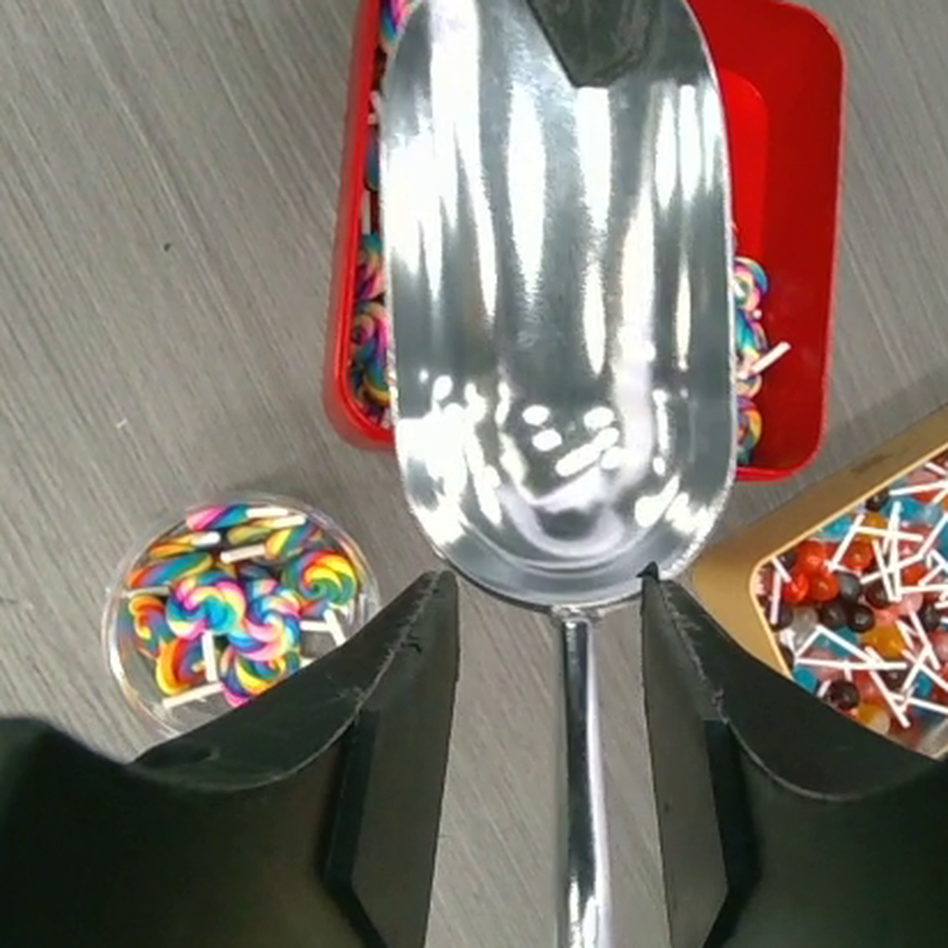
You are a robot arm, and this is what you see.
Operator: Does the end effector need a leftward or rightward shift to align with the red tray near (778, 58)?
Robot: Right.
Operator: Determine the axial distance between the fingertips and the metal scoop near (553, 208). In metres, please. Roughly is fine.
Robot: 0.05 m.
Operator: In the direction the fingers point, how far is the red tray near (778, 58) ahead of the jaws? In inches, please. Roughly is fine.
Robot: 12 in.
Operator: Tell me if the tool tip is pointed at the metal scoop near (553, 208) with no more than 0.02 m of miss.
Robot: No.
